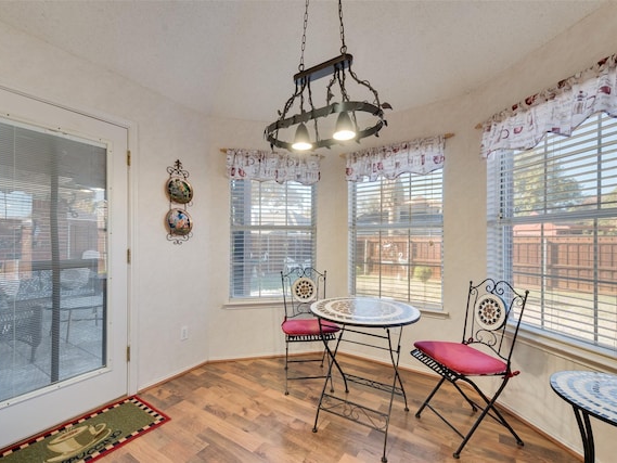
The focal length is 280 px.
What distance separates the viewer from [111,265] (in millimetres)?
2129

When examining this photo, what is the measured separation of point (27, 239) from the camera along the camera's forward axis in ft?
5.71

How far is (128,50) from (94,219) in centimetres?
126

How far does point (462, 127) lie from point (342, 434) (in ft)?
8.46

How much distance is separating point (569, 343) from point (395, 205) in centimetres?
166

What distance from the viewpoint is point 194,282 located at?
2721 millimetres

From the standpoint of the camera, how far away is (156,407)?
6.89 ft

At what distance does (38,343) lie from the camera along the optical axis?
1786 millimetres

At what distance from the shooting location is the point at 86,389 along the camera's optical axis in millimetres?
1995

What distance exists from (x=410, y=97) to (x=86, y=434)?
360 cm

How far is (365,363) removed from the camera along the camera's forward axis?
2.92 m

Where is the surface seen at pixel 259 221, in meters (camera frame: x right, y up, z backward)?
(-0.53, 0.11, -3.05)

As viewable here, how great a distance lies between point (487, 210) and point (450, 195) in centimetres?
34

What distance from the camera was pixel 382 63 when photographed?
2.45 meters

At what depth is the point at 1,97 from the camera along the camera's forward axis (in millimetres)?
1629

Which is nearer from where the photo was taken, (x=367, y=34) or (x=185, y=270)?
(x=367, y=34)

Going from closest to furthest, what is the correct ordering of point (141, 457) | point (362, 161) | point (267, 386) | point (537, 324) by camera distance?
point (141, 457)
point (537, 324)
point (267, 386)
point (362, 161)

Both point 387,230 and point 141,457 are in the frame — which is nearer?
point 141,457

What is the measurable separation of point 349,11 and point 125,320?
289cm

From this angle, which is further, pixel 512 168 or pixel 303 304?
pixel 303 304

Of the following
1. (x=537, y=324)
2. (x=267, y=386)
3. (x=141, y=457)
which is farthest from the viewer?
(x=267, y=386)

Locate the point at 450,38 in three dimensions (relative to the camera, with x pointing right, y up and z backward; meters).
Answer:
(1.07, 1.45, -2.14)

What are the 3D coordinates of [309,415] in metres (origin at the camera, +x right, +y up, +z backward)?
(0.01, -1.32, -2.04)
